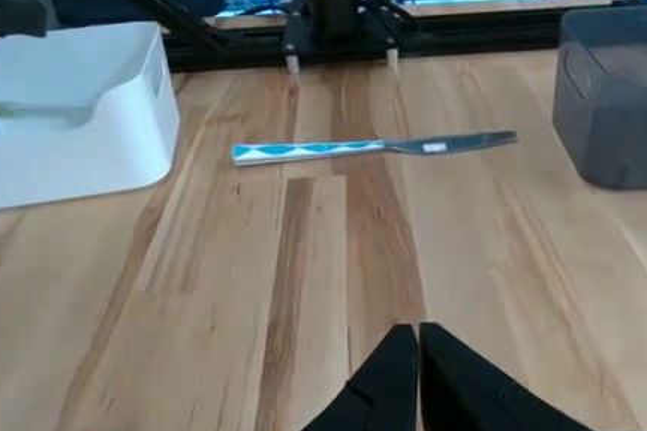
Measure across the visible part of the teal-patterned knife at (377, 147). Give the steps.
True span ≈ 22.9 cm
Edges: (232, 155), (513, 141)
Span in pixels = √((513 − 232)² + (155 − 141)²) = 281 px
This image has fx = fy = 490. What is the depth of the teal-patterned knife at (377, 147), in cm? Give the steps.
Distance = focal length × true span ÷ span in pixels = 490 × 22.9 ÷ 281 = 39.9 cm
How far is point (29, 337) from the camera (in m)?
0.271
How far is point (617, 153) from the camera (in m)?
0.324
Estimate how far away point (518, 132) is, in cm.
40.7
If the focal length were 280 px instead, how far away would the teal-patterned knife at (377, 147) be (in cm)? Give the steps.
Distance = focal length × true span ÷ span in pixels = 280 × 22.9 ÷ 281 = 22.8 cm
